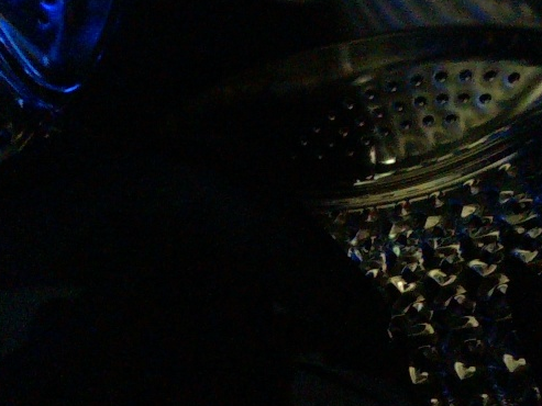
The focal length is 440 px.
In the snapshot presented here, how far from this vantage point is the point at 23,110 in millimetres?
340

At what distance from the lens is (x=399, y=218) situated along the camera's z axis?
376 millimetres

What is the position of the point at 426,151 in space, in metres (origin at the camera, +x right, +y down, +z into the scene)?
(0.132, -0.044, 0.369)

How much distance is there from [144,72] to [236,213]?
167 millimetres

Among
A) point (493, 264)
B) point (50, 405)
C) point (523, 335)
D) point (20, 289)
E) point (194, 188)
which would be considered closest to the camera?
point (50, 405)

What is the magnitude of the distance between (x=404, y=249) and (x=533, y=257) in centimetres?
9.6

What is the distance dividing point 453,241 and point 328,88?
0.498ft

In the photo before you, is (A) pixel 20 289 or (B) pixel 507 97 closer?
(A) pixel 20 289

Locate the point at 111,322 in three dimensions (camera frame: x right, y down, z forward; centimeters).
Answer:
(-2.9, 2.2, 8.1)

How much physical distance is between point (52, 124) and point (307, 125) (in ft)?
0.672

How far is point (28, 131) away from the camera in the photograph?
1.100 ft

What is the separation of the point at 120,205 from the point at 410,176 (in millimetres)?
268

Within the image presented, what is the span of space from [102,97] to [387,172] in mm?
245

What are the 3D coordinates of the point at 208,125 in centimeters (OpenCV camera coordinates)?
(-5.0, -6.3, 35.5)

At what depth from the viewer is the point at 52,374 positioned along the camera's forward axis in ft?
0.219

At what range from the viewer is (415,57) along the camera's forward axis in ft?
1.004

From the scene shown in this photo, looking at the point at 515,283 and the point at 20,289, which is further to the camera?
the point at 20,289

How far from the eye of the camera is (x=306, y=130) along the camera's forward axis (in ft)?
1.215

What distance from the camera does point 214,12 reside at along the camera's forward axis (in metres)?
0.278

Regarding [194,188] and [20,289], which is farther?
[194,188]

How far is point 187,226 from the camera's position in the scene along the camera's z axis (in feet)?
0.650

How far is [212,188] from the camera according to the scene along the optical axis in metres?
0.208

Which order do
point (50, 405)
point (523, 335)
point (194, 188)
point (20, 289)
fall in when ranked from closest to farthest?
point (50, 405), point (523, 335), point (20, 289), point (194, 188)
